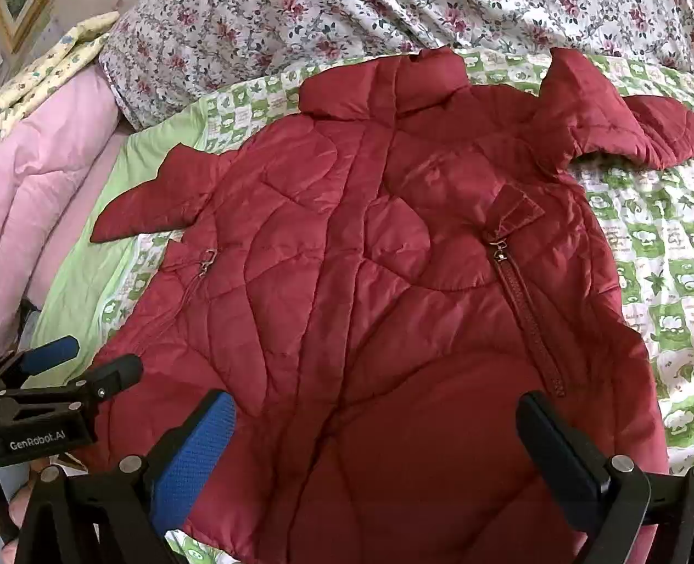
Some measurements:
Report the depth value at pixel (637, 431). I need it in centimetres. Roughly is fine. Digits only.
10
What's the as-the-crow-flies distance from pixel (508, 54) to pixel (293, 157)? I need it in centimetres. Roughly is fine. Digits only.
41
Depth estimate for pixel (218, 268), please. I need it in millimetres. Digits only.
346
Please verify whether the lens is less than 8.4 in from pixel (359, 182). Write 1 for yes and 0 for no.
0
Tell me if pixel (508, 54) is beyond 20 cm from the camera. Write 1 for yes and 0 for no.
1
